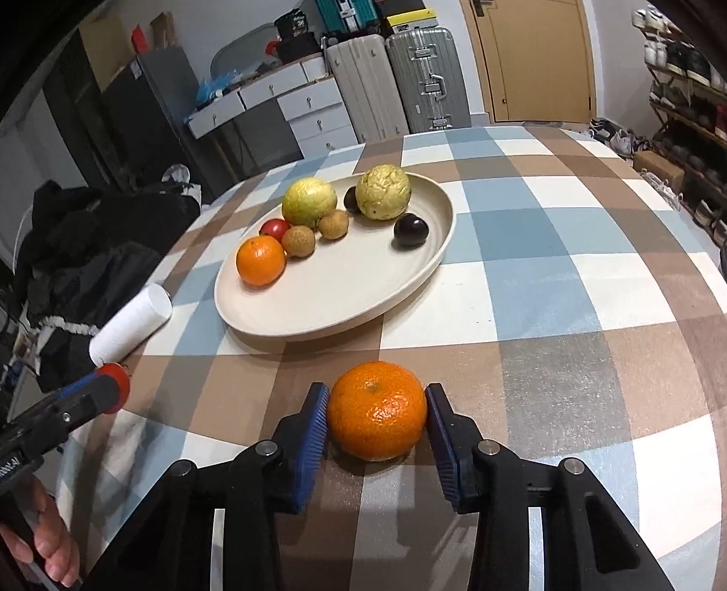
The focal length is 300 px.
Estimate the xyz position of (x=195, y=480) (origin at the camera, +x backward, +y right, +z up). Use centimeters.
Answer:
(-5.8, -4.6, -4.8)

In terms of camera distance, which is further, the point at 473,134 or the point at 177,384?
the point at 473,134

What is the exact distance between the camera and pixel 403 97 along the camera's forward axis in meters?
1.305

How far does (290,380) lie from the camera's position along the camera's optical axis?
0.167m

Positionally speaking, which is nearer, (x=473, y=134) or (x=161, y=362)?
(x=161, y=362)

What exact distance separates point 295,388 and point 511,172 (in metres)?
0.286

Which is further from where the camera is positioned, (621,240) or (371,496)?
(621,240)

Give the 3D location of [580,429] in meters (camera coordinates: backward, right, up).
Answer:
(-0.096, 0.098, -0.058)

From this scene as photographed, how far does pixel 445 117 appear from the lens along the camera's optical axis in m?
1.334

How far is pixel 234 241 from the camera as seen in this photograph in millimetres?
336

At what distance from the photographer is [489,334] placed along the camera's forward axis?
0.147 metres

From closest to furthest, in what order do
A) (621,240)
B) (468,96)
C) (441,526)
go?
(441,526), (621,240), (468,96)

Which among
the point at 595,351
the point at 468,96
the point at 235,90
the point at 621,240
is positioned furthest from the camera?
the point at 468,96

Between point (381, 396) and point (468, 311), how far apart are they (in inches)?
3.39

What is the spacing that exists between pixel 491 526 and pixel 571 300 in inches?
5.81

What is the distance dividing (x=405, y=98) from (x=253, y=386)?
63.76 inches

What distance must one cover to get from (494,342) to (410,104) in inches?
62.87

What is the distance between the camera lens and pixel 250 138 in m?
1.907

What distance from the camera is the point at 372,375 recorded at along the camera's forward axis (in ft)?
0.358

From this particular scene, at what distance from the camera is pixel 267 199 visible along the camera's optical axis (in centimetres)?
40.0

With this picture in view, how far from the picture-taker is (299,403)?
0.154m

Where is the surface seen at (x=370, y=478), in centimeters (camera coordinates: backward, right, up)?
(-11.4, 0.2, -8.2)

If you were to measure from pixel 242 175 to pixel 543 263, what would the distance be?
2.308 meters
